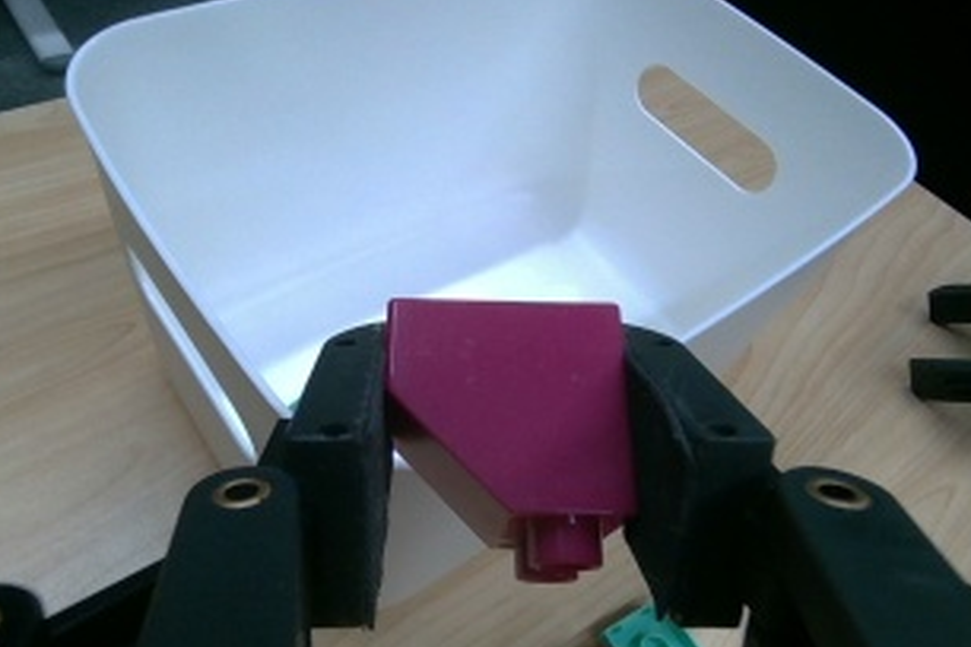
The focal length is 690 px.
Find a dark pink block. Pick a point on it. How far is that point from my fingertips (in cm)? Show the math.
Where the fingertips would meet: pixel (487, 389), depth ≈ 11.4 cm
Dark pink block: pixel (518, 417), depth ≈ 9.2 cm
Ahead = object depth - fingertip depth = 9.2 - 11.4 = -2.2 cm
Right of the fingertips ≈ 0.2 cm
Down from the fingertips ≈ 0.2 cm
Total distance = sqrt(ahead^2 + right^2 + down^2) = sqrt((-2.2)^2 + 0.2^2 + 0.2^2) = 2.2 cm
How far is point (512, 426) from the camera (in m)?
0.091
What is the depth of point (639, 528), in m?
0.087
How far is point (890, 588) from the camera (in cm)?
5.6
